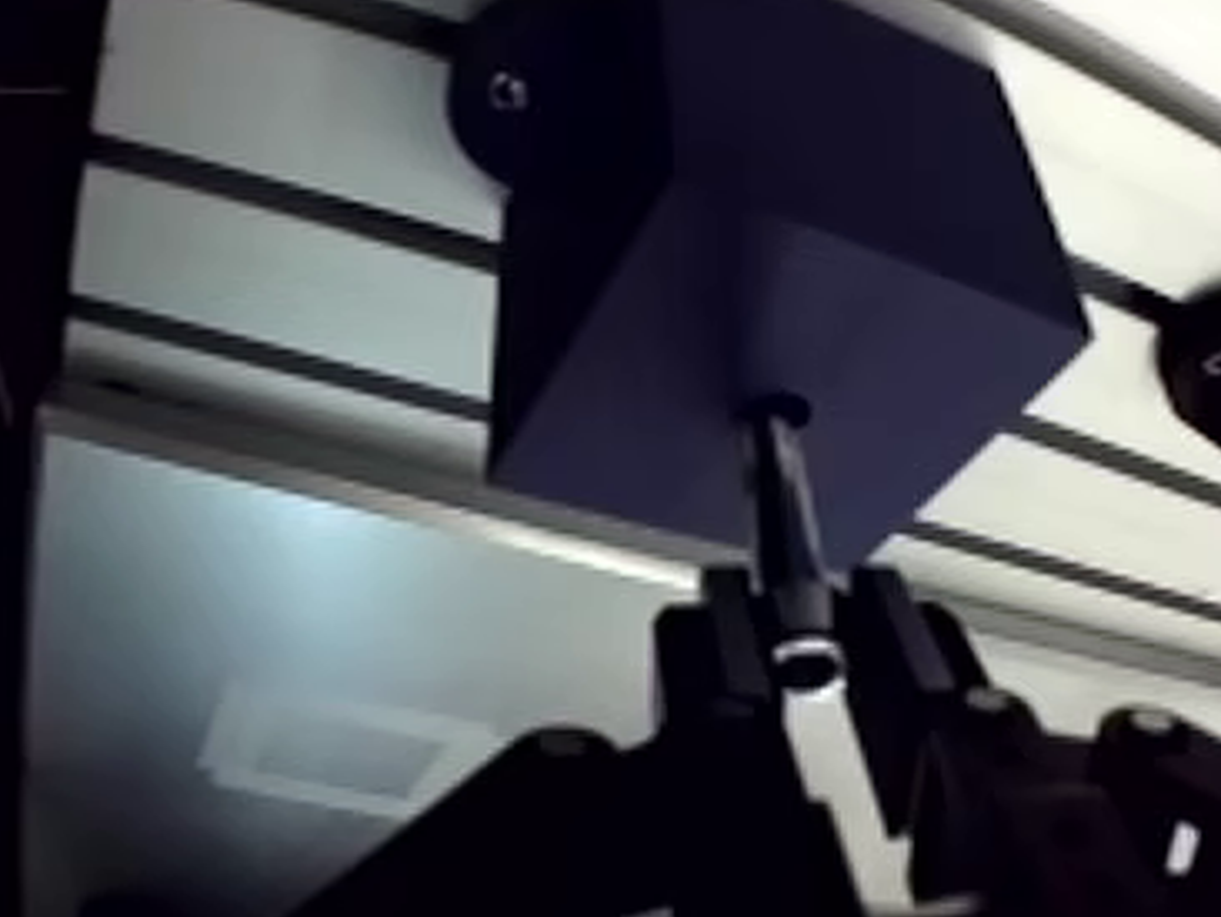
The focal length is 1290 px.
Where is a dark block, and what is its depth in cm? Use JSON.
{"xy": [778, 235], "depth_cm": 17.4}
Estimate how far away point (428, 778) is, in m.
0.461
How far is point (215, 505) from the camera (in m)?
0.323
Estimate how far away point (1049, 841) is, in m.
0.104
